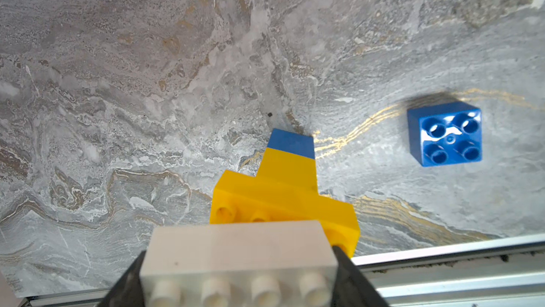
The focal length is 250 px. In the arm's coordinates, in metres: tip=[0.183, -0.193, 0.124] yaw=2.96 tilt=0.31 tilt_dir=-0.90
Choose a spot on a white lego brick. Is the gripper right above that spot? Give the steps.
White lego brick: pixel (237, 278)
Going straight down, the gripper lands at: (249, 225)
Error right in the image ~ 0.004 m
Error up in the image ~ 0.014 m, ignoring height (the point only appears below the landing spot because of the viewpoint)
Image right, in the arm's axes = (cos(yaw), sin(yaw)) = (cos(2.96), sin(2.96)) = (-0.984, 0.181)
Image up, in the arm's axes = (-sin(yaw), cos(yaw)) = (-0.181, -0.984)
Move = error right * image right + error up * image up = 0.004 * (-0.984, 0.181) + 0.014 * (-0.181, -0.984) = (-0.006, -0.013) m
Goal = tip + move = (0.183, -0.193) + (-0.006, -0.013) = (0.177, -0.206) m
Distance to move = sqrt((-0.006)**2 + (-0.013)**2) = 0.014 m
Lined up (within 0.02 m)? 0.014 < 0.02, so yes
